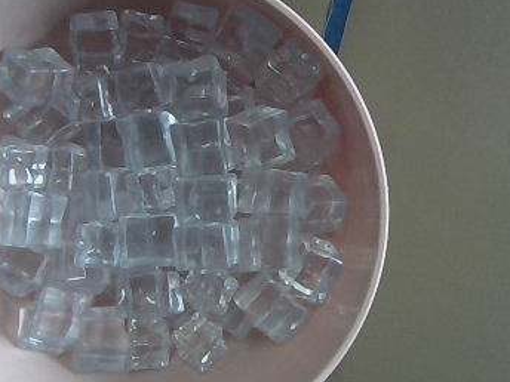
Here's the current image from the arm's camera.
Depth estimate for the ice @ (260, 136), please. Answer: Estimated at 0.301 m.
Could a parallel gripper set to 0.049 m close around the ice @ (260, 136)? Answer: yes
